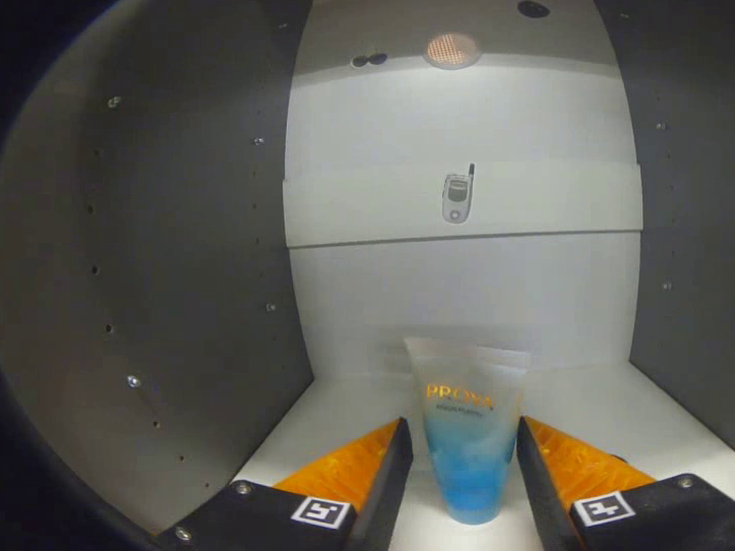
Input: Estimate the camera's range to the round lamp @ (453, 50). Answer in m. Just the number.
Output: 0.253
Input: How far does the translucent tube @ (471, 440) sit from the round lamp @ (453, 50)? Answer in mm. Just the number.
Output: 361
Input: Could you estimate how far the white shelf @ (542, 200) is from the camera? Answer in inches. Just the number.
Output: 9.8
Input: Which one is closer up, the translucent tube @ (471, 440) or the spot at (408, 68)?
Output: translucent tube @ (471, 440)
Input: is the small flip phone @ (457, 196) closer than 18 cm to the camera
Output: No
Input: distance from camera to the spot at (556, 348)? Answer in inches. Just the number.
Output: 10.5
